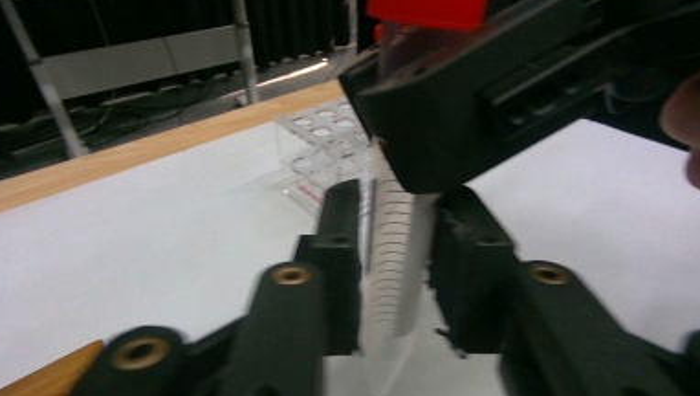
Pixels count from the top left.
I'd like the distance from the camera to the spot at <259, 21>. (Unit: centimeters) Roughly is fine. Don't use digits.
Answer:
two hundred twenty-one centimetres
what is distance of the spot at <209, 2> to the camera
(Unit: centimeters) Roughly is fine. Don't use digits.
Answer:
one hundred ninety-eight centimetres
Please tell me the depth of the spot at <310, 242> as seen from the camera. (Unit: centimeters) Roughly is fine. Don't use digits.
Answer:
eight centimetres
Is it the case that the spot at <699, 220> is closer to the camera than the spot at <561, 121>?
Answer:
nope
